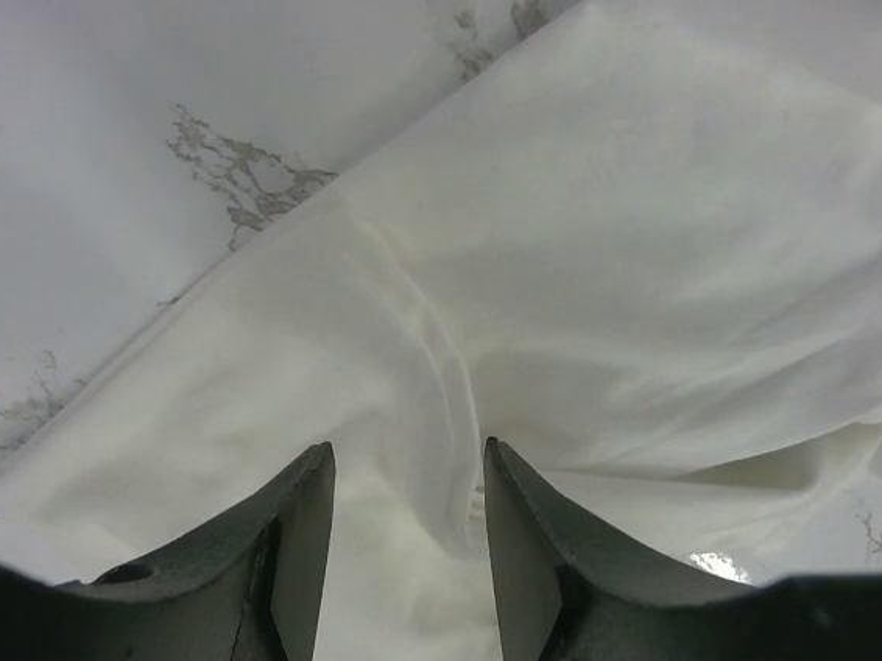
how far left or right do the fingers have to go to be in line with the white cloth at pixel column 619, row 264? right 5.7 cm
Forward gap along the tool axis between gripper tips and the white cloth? 4.7 cm
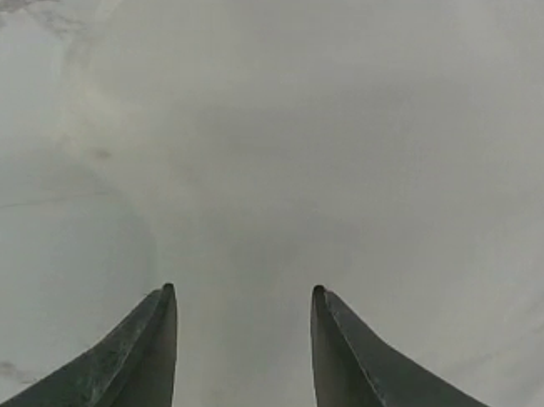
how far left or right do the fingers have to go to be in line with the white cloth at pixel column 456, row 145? right 8.7 cm
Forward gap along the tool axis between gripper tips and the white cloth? 11.4 cm
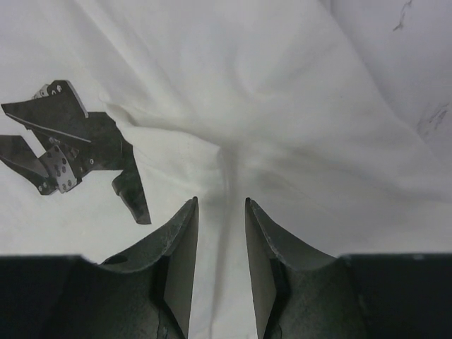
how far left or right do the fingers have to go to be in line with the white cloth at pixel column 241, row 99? right 1.1 cm
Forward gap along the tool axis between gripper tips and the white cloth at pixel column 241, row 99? 4.0 cm
